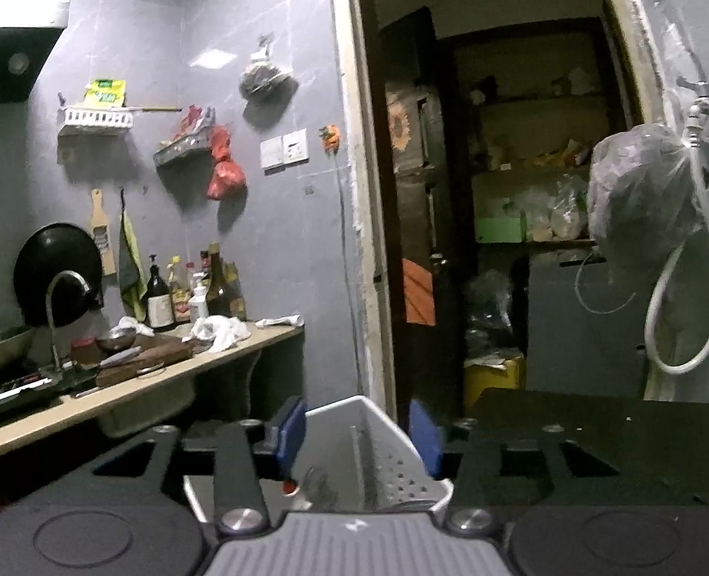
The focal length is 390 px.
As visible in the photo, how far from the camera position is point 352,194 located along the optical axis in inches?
39.03

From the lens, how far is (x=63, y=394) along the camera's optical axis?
2.190ft

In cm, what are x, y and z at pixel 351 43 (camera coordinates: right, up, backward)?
(-0.9, 67.1, -91.9)

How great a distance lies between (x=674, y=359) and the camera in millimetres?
615

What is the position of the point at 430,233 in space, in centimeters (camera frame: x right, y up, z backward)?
(33.5, 24.3, -171.0)

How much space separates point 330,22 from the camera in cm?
92.8

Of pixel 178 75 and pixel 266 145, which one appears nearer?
pixel 266 145

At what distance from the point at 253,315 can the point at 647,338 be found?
1107 mm

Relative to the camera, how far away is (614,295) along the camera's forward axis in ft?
3.123

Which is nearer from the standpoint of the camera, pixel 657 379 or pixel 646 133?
pixel 646 133

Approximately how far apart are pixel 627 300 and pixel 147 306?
1.534 m

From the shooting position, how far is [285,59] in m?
1.024

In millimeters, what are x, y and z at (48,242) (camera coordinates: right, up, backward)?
(-899, 151, -884)

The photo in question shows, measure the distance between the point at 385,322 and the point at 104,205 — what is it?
100.2 centimetres

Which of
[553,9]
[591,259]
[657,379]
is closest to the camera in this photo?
[657,379]

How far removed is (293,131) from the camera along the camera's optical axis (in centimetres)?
105.0

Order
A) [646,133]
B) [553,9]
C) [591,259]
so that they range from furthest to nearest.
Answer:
[553,9], [591,259], [646,133]

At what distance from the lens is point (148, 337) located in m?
1.064

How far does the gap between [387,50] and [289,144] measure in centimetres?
101.0

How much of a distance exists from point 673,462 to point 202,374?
47.90 inches

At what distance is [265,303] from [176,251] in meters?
0.444

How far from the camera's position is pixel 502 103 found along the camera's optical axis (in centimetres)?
185.0

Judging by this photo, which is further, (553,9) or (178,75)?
(553,9)
